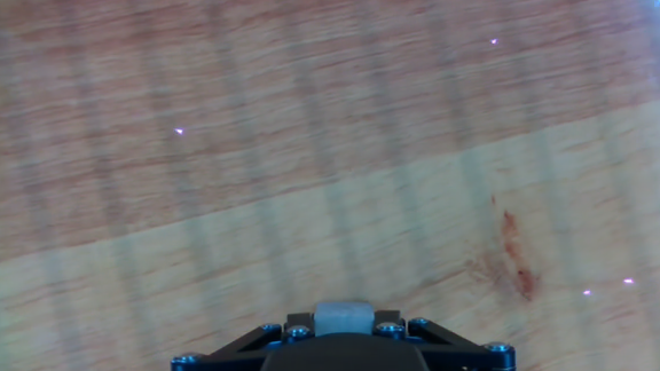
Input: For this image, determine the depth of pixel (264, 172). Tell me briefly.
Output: In this image, the depth of pixel (264, 172) is roughly 29.4 cm.
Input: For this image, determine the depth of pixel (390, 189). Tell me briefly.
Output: In this image, the depth of pixel (390, 189) is roughly 29.3 cm.
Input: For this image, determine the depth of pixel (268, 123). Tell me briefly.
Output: In this image, the depth of pixel (268, 123) is roughly 29.4 cm.
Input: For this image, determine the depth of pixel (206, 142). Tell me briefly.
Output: In this image, the depth of pixel (206, 142) is roughly 29.4 cm.
